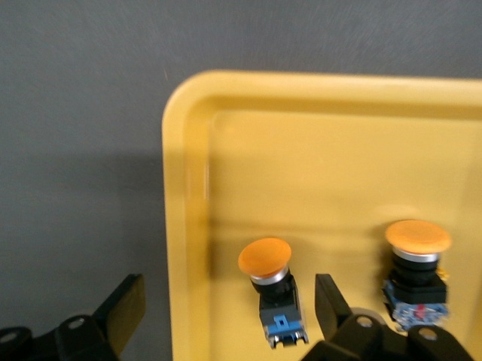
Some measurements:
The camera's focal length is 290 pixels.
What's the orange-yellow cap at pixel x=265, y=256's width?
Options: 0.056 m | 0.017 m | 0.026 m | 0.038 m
0.038 m
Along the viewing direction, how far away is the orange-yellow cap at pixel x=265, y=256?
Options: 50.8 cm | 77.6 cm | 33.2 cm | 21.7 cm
21.7 cm
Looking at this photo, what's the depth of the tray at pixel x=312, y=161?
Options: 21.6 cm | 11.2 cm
21.6 cm
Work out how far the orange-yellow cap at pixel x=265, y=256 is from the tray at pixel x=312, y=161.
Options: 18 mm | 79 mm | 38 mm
79 mm
